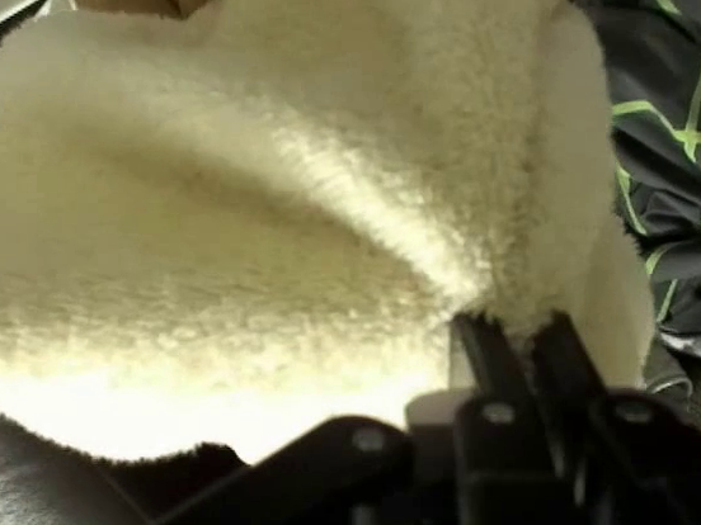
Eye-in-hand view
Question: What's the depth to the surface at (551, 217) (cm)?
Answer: approx. 16.5 centimeters

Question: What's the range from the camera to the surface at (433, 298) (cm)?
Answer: approx. 15.9 centimeters

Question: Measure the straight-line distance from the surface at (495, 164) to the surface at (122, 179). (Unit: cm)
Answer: approx. 6.6 centimeters

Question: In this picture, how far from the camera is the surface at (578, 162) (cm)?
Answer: approx. 17.0 centimeters

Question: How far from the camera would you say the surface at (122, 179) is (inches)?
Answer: approx. 6.6 inches

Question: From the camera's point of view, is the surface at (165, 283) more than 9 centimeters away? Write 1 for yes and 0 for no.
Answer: 1

